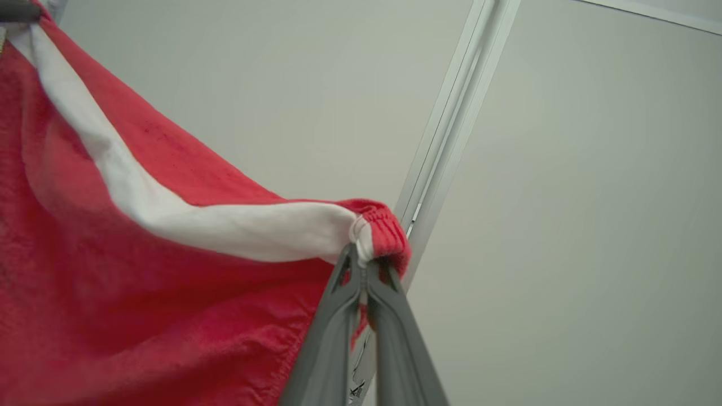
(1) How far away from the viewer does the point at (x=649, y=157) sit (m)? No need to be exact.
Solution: 0.37 metres.
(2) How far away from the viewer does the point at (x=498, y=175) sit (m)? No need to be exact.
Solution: 0.42 metres.
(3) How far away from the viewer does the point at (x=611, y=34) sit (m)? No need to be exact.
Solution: 0.37 metres.
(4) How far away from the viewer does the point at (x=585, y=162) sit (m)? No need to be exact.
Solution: 0.38 metres.
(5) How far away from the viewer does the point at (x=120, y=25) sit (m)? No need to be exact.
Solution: 0.52 metres.
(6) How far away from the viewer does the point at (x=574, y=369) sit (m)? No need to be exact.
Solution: 0.39 metres.
